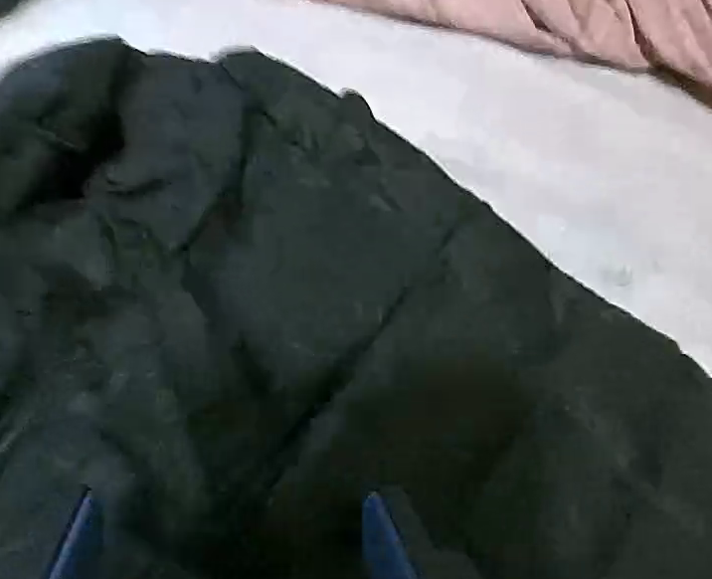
How far does the bed located at (632, 166) lie from the point of view of this shot? No need to be exact. Answer: 34 cm
Quick check: how far is the bed located at (632, 166) from point (360, 337)? No need to be exact. Answer: 25 cm
Point (372, 86) farther than the black puffer jacket located at (57, 306) by? No need to be exact. Answer: 15 cm
Answer this for the image: point (327, 235) closer to the camera than point (298, 2)? Return a boolean. Answer: True
So which is further, point (476, 34) or point (683, 244)? Answer: Point (476, 34)
Which one is deeper in the image, point (499, 248) or point (360, 337)? Answer: Point (499, 248)
Next, the distance between point (476, 34) and point (372, 86). No need to be exact. Answer: 11 cm
